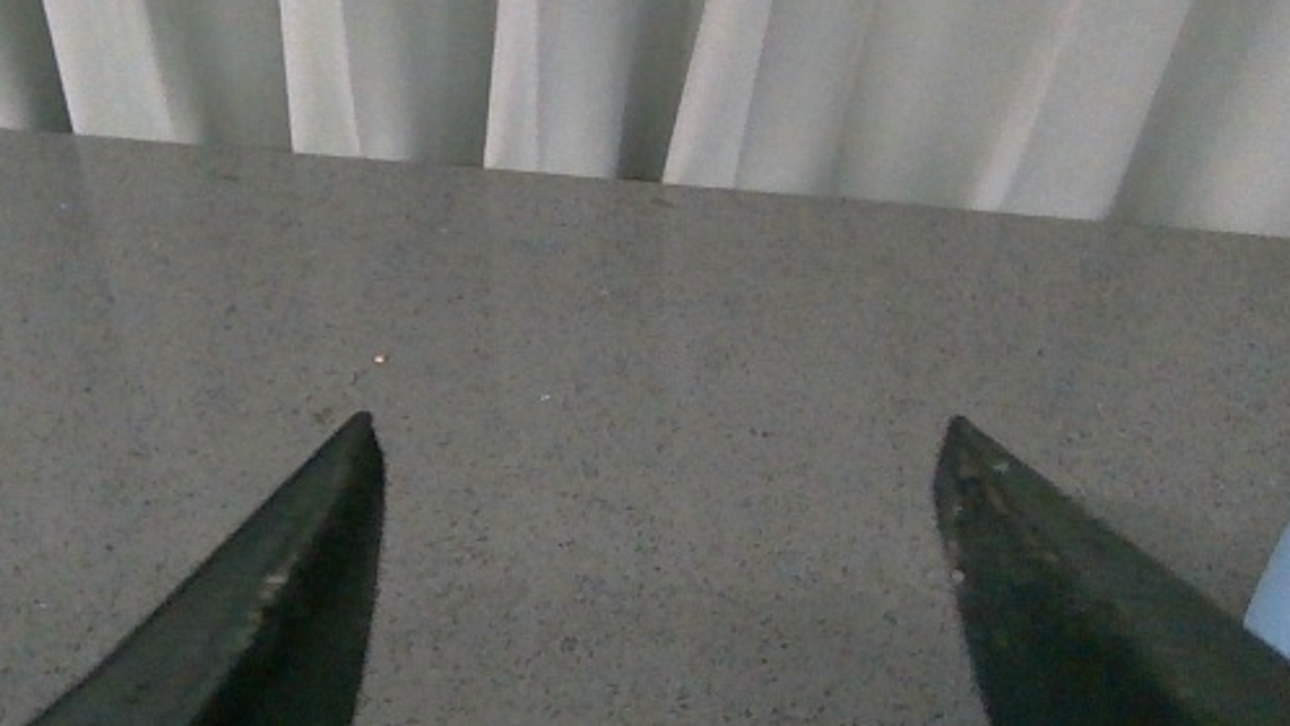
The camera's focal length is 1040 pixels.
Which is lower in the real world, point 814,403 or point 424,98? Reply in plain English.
Point 814,403 is lower.
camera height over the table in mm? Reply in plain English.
It's 327 millimeters up.
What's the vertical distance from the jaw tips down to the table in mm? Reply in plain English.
The tips are 256 millimeters up.
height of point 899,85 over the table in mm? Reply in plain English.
Its height is 86 millimeters.
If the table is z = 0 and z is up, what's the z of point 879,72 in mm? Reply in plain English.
It's 92 millimeters up.
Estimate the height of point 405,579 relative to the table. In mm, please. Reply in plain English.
It's 0 millimeters up.
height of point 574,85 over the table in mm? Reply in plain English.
It's 78 millimeters up.
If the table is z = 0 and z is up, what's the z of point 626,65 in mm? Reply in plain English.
It's 88 millimeters up.
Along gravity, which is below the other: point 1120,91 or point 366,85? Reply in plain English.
Point 366,85 is lower.
